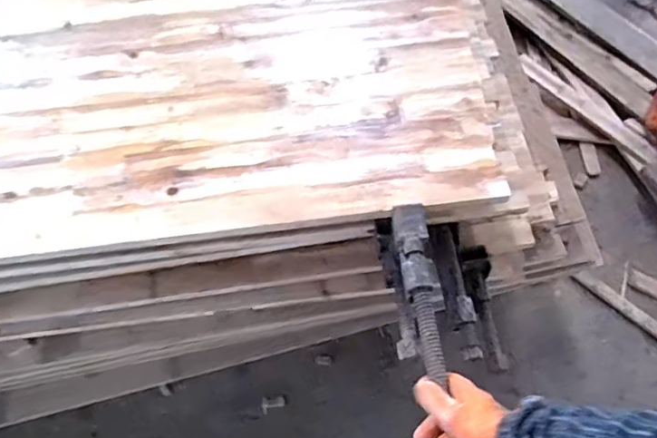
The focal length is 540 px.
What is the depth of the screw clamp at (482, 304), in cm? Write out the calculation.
Edges: (471, 247), (496, 374)
Real span ~ 20.2 cm
Apparent span = sqrt((496 - 471)**2 + (374 - 247)**2) = 129 px
Distance = focal length * real span / apparent span = 540 * 20.2 / 129 = 84.6 cm
